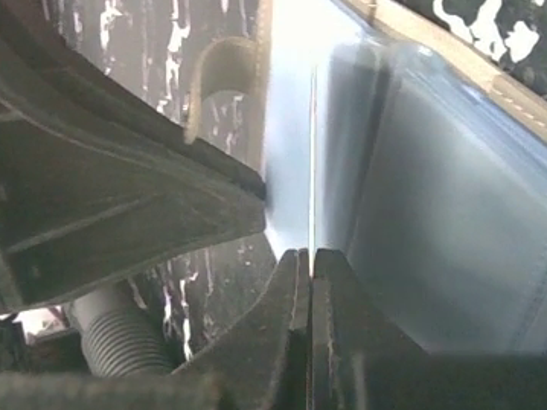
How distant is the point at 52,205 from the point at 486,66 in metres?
0.129

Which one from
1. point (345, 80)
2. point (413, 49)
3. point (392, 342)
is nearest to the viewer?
point (392, 342)

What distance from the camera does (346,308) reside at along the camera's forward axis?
0.102 metres

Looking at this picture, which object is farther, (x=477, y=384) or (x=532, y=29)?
(x=532, y=29)

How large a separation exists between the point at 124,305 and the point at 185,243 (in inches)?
8.98

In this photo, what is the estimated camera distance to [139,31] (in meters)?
0.359

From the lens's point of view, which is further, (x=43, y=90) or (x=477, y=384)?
(x=43, y=90)

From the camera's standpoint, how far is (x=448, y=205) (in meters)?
0.132

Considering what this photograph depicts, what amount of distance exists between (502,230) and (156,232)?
0.123 meters

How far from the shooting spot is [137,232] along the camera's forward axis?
211 mm

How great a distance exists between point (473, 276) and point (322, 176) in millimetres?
64

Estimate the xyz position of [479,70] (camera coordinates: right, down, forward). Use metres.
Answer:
(0.042, -0.027, 0.130)

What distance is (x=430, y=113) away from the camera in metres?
0.132

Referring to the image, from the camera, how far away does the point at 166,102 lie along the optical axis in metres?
0.336

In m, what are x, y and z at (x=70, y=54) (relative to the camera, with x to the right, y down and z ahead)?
(-0.062, -0.047, 0.207)

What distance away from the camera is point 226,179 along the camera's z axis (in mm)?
212

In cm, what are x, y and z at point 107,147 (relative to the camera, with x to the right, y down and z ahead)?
(-4.6, -1.6, 18.8)

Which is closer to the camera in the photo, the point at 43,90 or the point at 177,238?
the point at 43,90

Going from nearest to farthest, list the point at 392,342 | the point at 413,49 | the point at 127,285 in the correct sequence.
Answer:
the point at 392,342, the point at 413,49, the point at 127,285

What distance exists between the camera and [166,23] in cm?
31.4

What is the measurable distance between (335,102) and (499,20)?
0.052m

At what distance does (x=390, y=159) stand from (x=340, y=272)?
0.037 m

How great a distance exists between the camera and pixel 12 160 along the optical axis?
7.32 inches
